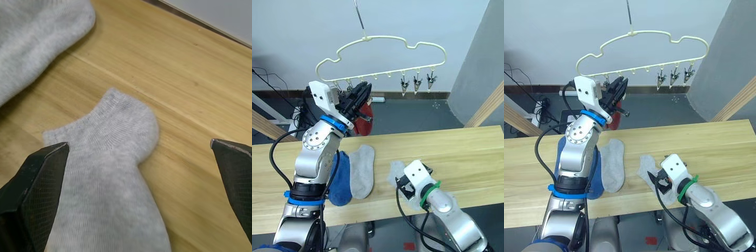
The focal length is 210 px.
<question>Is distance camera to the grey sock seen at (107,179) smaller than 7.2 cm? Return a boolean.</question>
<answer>False</answer>
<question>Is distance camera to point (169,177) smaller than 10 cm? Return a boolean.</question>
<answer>False</answer>
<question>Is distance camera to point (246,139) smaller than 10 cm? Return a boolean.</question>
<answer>False</answer>
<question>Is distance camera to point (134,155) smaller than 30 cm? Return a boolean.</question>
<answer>True</answer>
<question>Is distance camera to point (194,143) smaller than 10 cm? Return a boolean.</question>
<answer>False</answer>
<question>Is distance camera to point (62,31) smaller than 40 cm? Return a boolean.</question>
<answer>True</answer>
